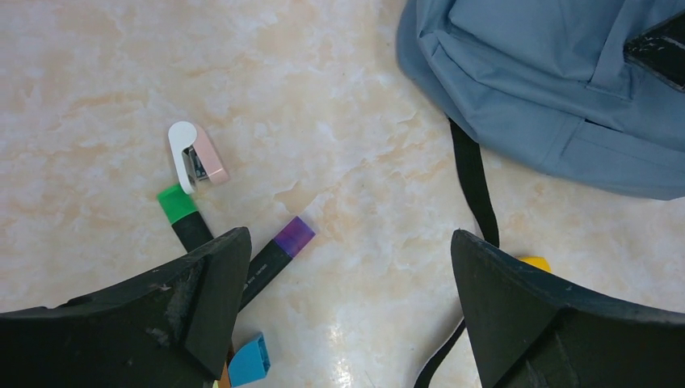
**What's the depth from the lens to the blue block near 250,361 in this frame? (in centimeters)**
29.1

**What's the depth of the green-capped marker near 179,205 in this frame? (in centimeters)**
32.0

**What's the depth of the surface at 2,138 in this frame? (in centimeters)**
33.3

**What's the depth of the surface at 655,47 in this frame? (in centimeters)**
27.1

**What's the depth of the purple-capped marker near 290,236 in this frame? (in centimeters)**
32.5

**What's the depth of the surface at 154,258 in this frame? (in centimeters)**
32.7

